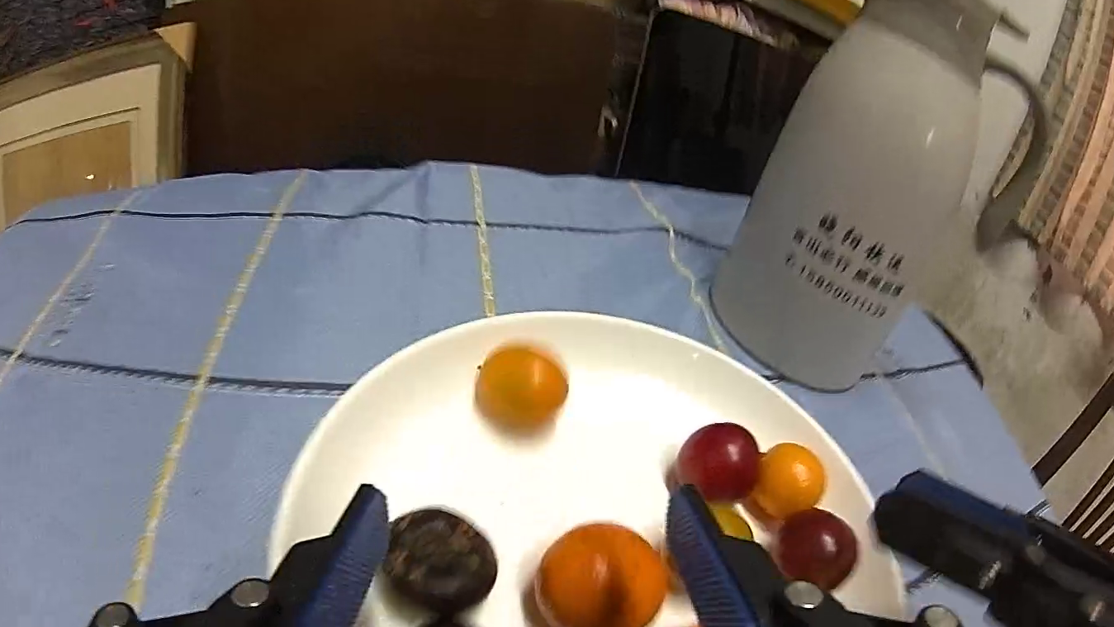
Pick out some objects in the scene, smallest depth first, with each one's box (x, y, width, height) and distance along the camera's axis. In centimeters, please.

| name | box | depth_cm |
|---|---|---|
| dark brown mushroom | [384, 508, 113, 108] | 15.5 |
| red tomato | [774, 508, 84, 83] | 17.0 |
| red tomato | [675, 423, 86, 79] | 20.1 |
| orange fruit | [747, 443, 79, 77] | 20.2 |
| orange fruit | [476, 345, 92, 87] | 21.6 |

